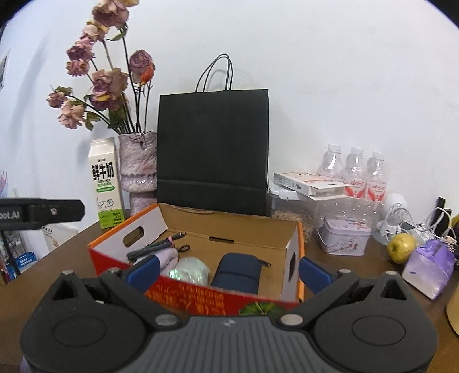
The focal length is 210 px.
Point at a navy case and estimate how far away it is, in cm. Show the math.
Pixel: (238, 272)
Edge pixels: (217, 268), (260, 276)
Span in pixels = sqrt((260 - 217)**2 + (276 - 268)**2) = 44 px
Real span ~ 7.0 cm
Distance = focal length * real span / span in pixels = 210 * 7.0 / 44 = 33.4 cm
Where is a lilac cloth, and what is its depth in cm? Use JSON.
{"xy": [169, 256], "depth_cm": 35.3}
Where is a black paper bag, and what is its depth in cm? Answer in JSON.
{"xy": [211, 148], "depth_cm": 43.0}
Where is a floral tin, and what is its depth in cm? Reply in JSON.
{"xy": [344, 237], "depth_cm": 39.8}
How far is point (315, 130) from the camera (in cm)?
46.8
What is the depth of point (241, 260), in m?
0.352
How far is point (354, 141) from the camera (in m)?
0.450
